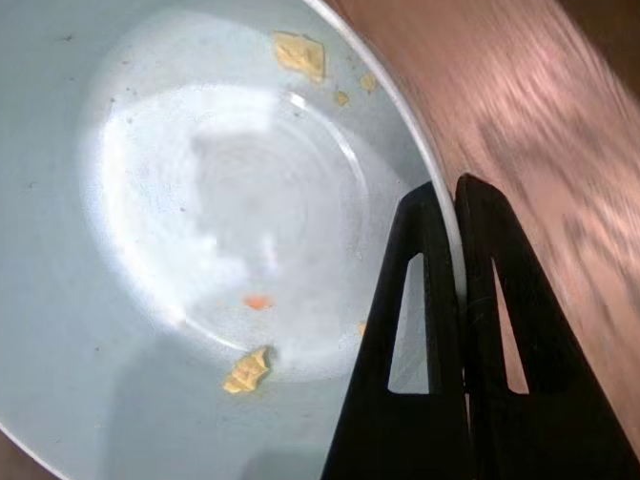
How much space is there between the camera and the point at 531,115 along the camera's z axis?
1.879 feet

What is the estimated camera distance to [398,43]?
24.04 inches

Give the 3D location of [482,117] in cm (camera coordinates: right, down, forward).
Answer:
(15.7, -11.9, 58.7)

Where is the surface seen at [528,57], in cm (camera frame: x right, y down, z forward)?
(20.1, -17.7, 57.3)

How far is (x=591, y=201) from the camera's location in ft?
1.816

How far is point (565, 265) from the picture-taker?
56.0cm

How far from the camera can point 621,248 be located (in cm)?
54.5

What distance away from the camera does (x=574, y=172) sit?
0.559 metres

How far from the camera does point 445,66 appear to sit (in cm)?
59.7

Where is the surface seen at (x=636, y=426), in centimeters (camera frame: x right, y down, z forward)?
(28.9, 17.1, 53.6)

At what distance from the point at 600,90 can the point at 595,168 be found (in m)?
0.075

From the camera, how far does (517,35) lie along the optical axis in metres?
0.576

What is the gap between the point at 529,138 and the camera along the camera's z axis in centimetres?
57.2
